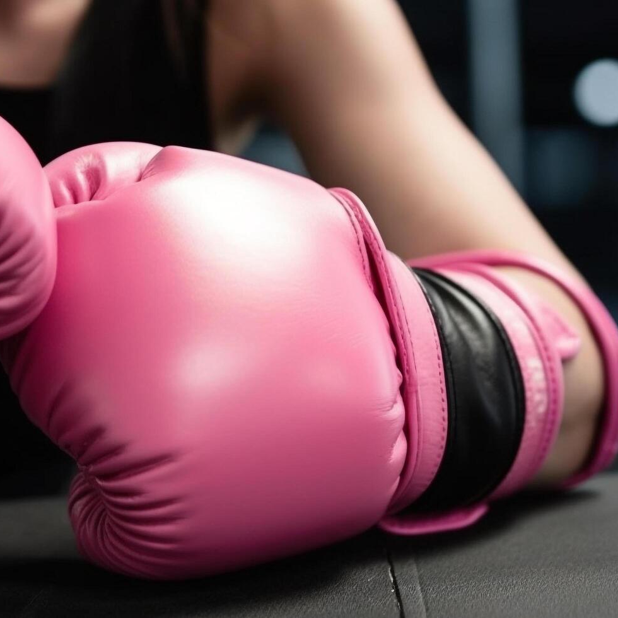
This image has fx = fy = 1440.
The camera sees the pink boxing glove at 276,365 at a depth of 563 millimetres.
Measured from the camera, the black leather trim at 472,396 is 638 millimetres away.
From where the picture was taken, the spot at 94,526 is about 606 millimetres away.
